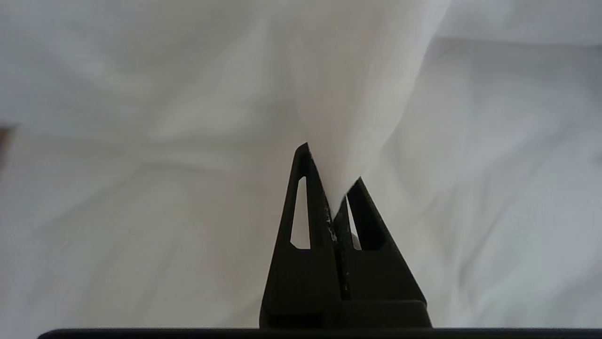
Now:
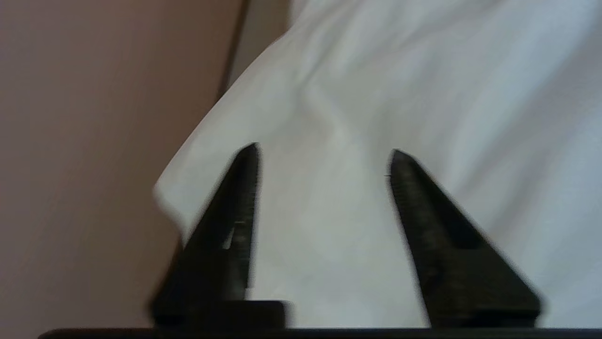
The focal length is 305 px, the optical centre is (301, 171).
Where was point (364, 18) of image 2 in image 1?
out of view
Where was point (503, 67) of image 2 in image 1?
out of view
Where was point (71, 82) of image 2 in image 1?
out of view
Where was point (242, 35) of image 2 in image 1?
out of view
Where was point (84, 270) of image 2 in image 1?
out of view
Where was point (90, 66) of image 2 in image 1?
out of view
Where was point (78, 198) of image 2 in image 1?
out of view
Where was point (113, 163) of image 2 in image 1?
out of view
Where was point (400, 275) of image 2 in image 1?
out of view
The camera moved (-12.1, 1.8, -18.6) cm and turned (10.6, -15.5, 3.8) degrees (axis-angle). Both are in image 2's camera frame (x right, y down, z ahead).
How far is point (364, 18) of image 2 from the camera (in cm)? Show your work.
In image 1: out of view, so can't triangulate
Estimated depth ≈ 27.5 cm
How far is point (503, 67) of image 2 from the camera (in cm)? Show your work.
In image 1: out of view, so can't triangulate
Estimated depth ≈ 22.8 cm
